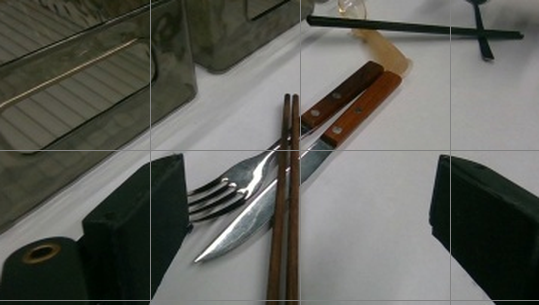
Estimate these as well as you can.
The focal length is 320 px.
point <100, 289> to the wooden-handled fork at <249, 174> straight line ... 12.8 cm.
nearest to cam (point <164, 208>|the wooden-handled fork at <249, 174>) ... Point <164, 208>.
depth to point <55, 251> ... 6.3 cm.
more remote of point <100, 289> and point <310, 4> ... Point <310, 4>.
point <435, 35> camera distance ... 32.0 cm.
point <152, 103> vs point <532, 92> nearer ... Point <152, 103>.
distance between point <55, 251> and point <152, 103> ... 15.5 cm.
